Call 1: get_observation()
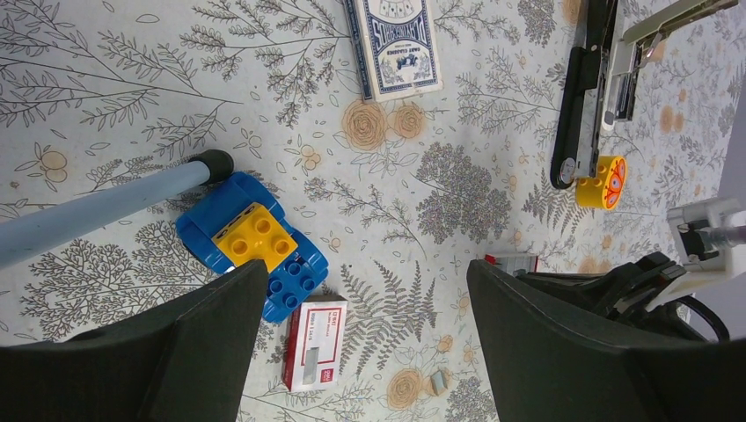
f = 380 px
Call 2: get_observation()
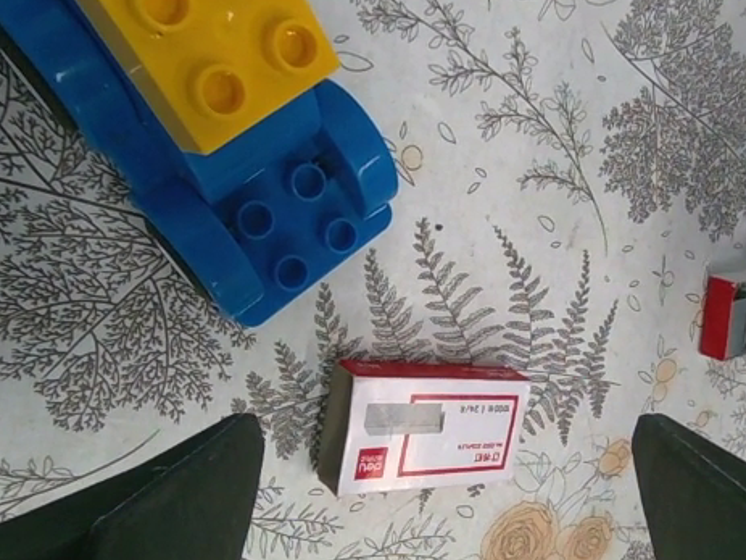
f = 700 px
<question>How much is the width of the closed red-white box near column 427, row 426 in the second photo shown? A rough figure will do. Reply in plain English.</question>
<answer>About 39 millimetres, judging by the image.</answer>
